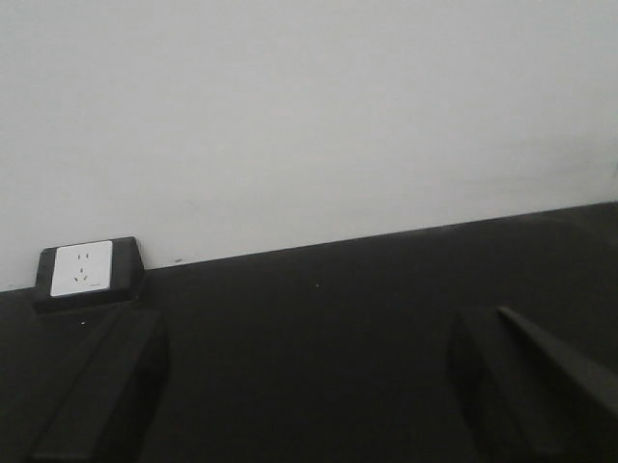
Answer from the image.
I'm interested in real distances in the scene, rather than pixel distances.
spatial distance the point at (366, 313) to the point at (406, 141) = 29.6 cm.
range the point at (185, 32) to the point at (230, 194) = 24.7 cm.
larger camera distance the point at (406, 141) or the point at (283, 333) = The point at (406, 141).
